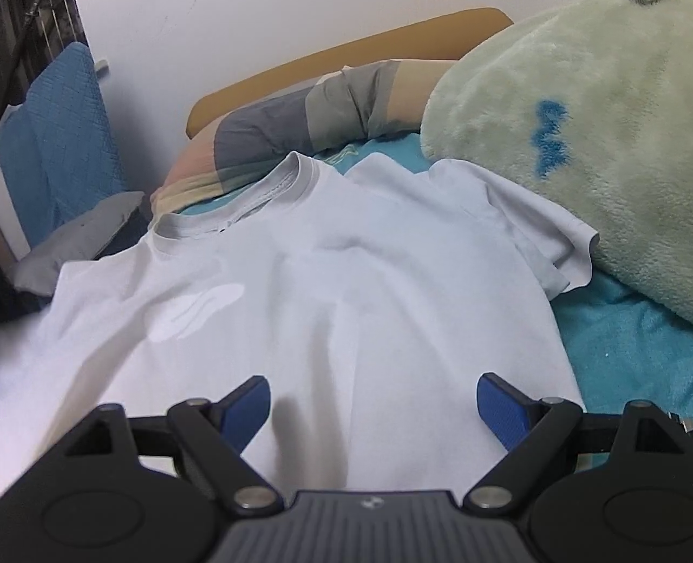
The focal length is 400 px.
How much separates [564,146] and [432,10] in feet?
2.79

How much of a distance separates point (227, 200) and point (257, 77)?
47.2 cm

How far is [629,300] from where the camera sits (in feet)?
0.67

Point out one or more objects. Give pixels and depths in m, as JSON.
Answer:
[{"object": "blue bedsheet", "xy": [666, 362], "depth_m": 0.159}, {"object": "tan headboard", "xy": [346, 59], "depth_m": 0.825}, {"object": "fluffy green blanket", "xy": [666, 156], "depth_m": 0.145}, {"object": "striped pillow", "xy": [281, 124], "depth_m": 0.606}, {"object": "white T-shirt", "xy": [314, 286], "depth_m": 0.266}]

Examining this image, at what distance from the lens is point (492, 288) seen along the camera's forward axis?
0.19 metres

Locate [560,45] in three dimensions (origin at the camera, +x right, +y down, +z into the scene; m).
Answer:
(0.139, -0.160, 0.207)

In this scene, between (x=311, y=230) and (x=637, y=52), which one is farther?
(x=311, y=230)

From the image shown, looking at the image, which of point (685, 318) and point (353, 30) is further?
point (353, 30)

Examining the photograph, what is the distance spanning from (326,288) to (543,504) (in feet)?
0.70

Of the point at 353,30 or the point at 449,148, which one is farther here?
the point at 353,30

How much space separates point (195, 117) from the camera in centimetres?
90.8

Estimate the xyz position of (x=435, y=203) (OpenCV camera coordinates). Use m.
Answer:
(0.060, -0.054, 0.268)

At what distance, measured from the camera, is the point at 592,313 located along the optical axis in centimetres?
20.5

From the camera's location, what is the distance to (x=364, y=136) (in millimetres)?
611

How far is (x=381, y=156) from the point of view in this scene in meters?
0.35

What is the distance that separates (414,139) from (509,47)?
0.28 m

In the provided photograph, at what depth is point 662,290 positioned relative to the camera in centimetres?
17.1

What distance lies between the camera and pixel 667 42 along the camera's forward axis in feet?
0.45
